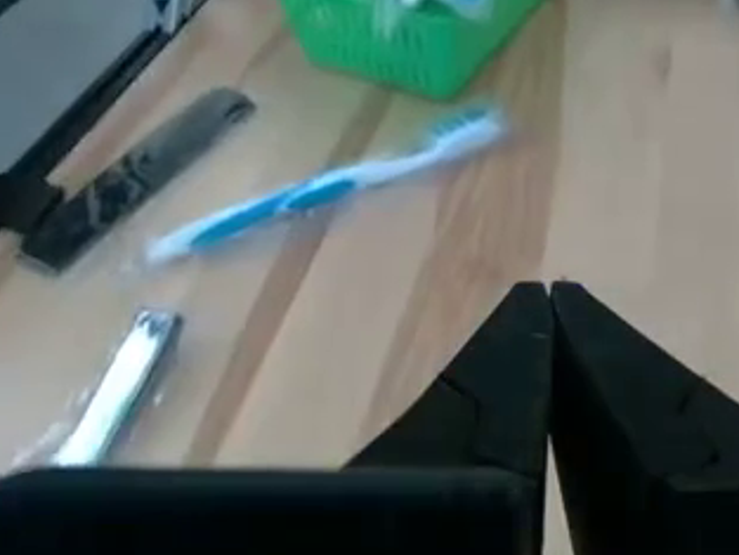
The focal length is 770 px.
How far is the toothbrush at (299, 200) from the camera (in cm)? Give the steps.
True size ≈ 16.7 cm
Endpoints: (146, 264), (502, 117)
Size in the image = √((502 - 146)² + (264 - 117)²) = 385 px
Depth = focal length · true size / size in the image = 770 · 16.7 / 385 = 33.4 cm
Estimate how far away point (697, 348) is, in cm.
27.4
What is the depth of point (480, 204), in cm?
32.9
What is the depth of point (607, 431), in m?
0.072
